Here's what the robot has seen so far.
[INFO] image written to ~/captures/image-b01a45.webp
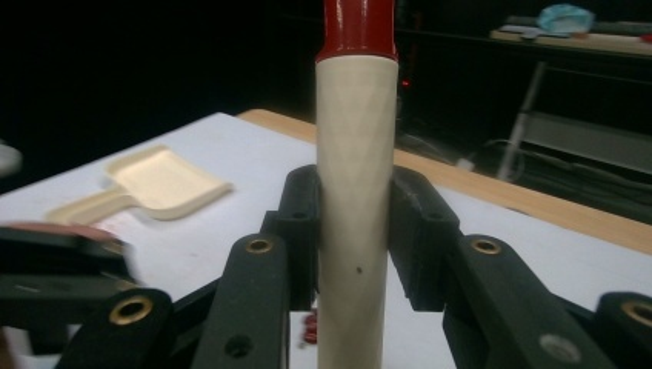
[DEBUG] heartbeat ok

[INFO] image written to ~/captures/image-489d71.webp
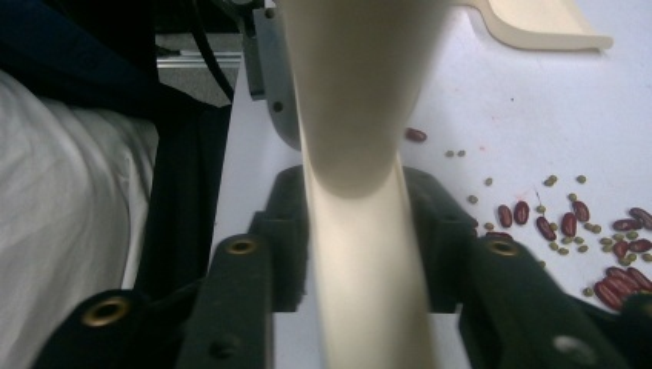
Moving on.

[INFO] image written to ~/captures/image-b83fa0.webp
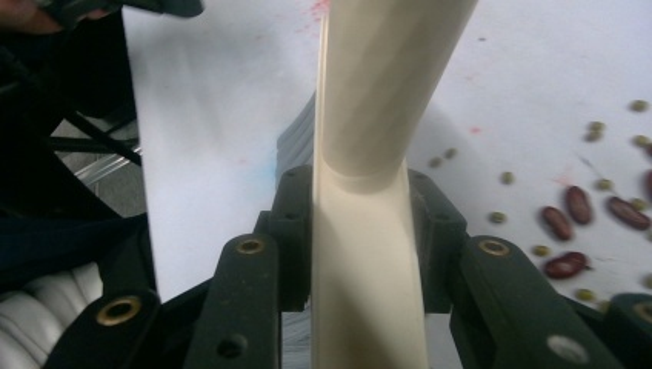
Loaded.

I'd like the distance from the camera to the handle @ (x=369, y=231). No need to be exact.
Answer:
9cm
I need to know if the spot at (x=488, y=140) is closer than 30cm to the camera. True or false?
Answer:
True
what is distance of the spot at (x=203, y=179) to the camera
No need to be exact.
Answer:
20cm
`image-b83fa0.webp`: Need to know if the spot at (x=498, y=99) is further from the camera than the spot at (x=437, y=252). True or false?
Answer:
True
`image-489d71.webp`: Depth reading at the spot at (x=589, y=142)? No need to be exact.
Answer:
25cm
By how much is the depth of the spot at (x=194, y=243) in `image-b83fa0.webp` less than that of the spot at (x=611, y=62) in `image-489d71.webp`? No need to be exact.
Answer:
12cm
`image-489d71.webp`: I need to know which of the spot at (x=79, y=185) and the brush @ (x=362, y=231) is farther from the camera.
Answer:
The spot at (x=79, y=185)
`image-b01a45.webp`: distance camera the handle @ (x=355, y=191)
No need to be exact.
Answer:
9cm
